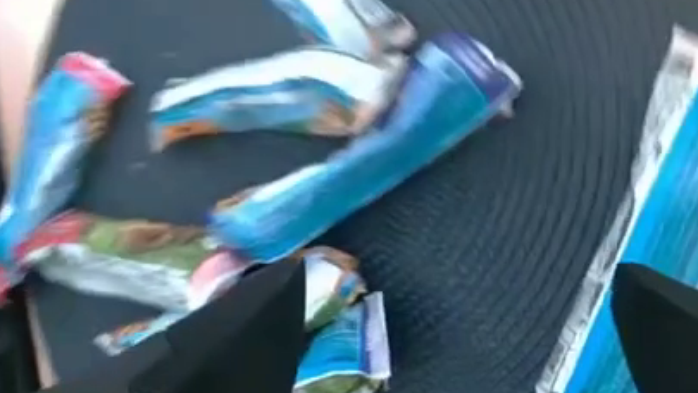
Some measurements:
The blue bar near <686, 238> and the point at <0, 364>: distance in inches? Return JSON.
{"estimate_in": 14.0}

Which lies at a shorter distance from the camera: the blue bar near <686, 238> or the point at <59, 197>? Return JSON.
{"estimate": "blue bar near <686, 238>"}

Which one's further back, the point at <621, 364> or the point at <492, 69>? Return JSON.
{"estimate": "point at <492, 69>"}

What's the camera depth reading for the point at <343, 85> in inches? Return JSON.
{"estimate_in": 8.3}

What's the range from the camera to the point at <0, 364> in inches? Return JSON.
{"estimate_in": 13.2}

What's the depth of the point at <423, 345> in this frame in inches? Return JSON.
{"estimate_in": 8.5}

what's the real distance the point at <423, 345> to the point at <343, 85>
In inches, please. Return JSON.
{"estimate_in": 4.1}

